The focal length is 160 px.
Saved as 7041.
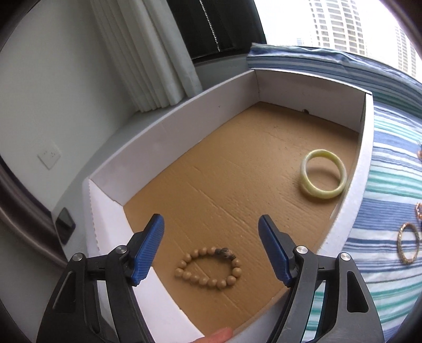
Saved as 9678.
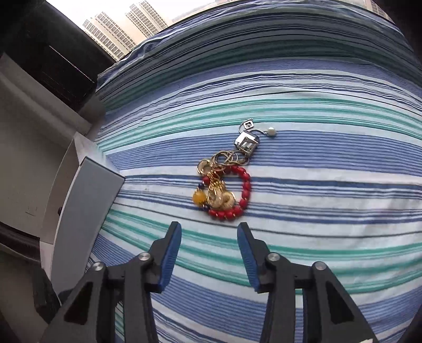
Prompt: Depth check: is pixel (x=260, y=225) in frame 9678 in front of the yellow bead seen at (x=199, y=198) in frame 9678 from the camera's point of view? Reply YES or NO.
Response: YES

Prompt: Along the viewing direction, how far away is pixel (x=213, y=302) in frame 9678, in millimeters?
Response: 124 millimetres, roughly.

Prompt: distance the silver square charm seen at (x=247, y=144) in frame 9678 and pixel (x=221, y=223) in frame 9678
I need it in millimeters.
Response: Approximately 96 millimetres.

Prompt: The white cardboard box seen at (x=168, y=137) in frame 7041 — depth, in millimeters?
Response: 305 millimetres.

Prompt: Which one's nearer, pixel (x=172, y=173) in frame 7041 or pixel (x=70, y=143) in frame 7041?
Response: Pixel (x=172, y=173) in frame 7041 is closer to the camera.

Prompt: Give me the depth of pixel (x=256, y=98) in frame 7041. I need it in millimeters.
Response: I'd say 395 millimetres.

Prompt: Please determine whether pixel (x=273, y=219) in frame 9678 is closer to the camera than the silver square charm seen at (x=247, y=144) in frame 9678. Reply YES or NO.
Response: YES

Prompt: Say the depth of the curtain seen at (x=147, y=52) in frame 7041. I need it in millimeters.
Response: Its depth is about 434 millimetres.

